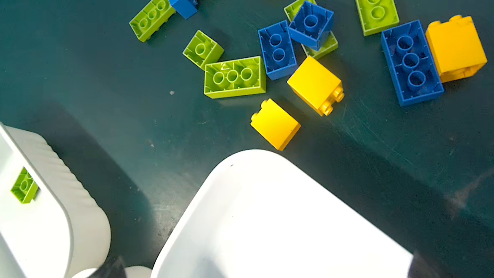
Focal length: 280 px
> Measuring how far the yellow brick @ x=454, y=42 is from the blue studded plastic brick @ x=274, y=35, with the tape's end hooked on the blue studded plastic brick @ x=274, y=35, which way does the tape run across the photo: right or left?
Right
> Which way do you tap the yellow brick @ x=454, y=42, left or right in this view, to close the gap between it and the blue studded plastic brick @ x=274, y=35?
Left
